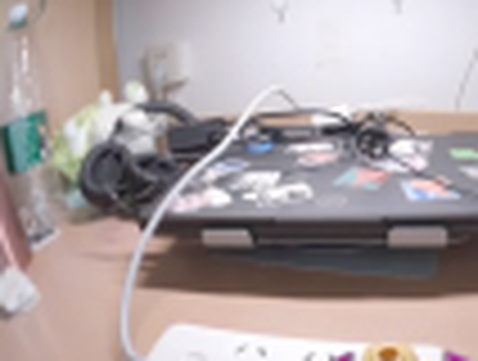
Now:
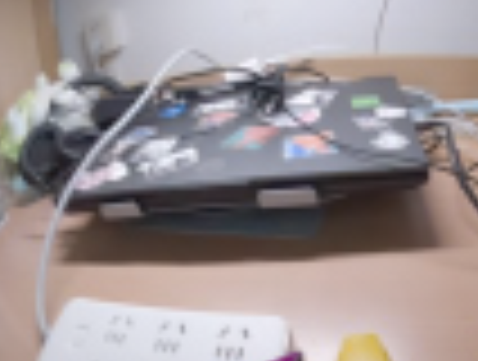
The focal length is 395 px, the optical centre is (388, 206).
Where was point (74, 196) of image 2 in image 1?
[166, 218]
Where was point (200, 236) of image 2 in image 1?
[309, 273]
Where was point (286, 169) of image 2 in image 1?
[415, 208]
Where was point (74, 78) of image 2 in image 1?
[142, 102]
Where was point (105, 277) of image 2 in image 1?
[200, 307]
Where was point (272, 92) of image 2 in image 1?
[378, 137]
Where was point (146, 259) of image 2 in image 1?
[249, 292]
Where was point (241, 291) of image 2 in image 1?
[368, 326]
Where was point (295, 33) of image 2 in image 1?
[369, 86]
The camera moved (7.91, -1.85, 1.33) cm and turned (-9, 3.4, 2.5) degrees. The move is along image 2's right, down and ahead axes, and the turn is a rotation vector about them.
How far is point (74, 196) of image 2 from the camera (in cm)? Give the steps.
In image 1: (166, 218)
Lens distortion: too large to triangulate
Depth ≈ 27.3 cm
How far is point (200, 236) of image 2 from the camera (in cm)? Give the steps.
In image 1: (309, 273)
Lens distortion: too large to triangulate
Depth ≈ 32.1 cm
